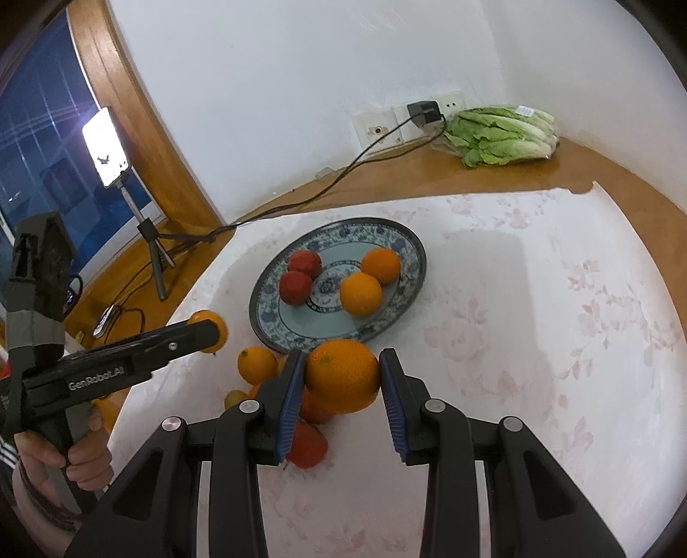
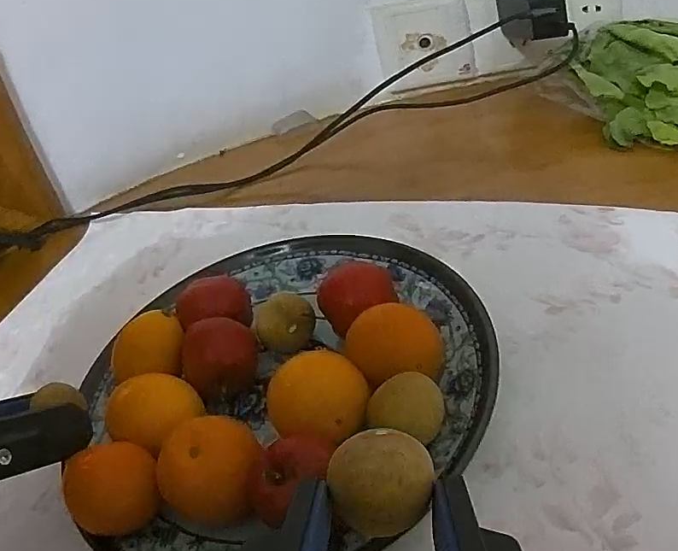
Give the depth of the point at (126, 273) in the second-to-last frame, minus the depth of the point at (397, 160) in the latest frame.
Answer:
12.4 centimeters
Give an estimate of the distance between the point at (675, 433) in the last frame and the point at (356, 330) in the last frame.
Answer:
11.6 centimeters
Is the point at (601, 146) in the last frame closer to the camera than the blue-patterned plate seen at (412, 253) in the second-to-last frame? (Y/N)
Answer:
N
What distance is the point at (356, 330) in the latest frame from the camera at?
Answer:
17.9 centimeters
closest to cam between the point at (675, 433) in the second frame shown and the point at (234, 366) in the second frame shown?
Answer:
The point at (675, 433) in the second frame shown
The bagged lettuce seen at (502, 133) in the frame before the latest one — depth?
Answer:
30.3 centimeters
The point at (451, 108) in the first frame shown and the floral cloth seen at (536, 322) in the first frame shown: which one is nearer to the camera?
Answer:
The floral cloth seen at (536, 322) in the first frame shown
